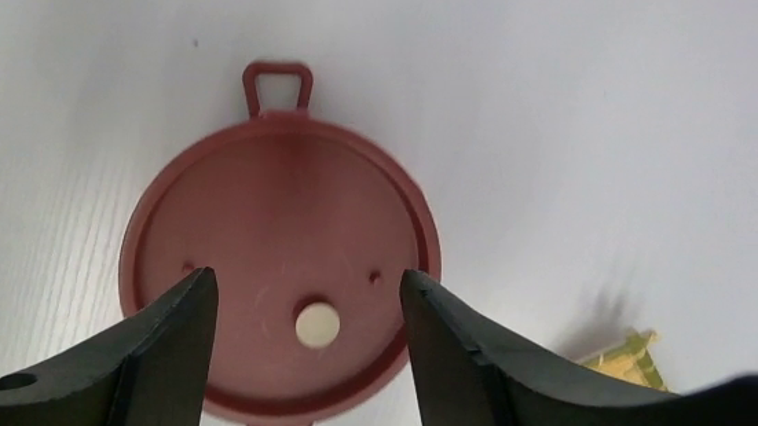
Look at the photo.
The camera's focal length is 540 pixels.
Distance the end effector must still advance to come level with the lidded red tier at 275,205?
8.4cm
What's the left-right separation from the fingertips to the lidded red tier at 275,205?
1.9cm to the left
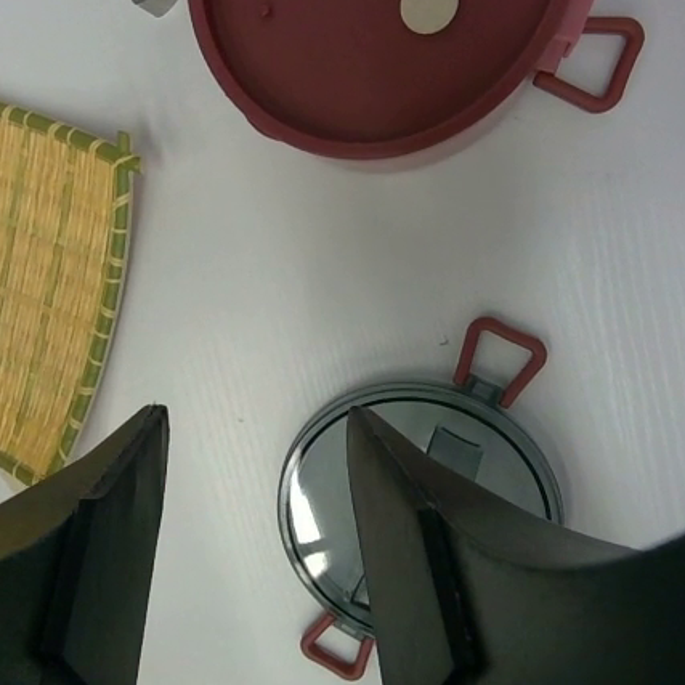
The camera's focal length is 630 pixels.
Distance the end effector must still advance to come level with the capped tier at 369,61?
15.7cm
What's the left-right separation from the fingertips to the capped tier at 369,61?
4.4cm to the right
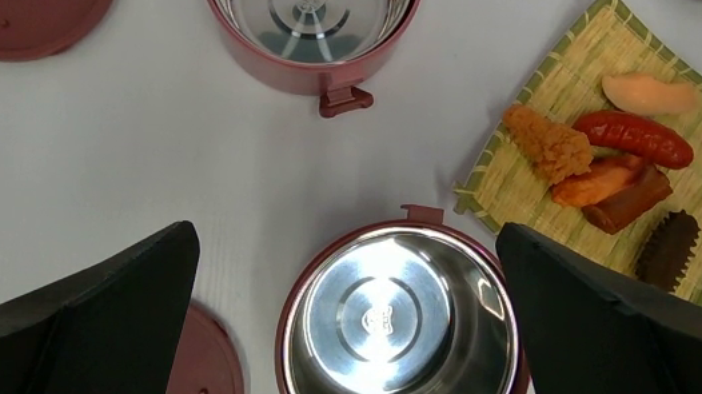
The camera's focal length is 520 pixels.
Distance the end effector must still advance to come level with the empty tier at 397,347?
6.2cm
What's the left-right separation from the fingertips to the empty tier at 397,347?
2.9cm to the right
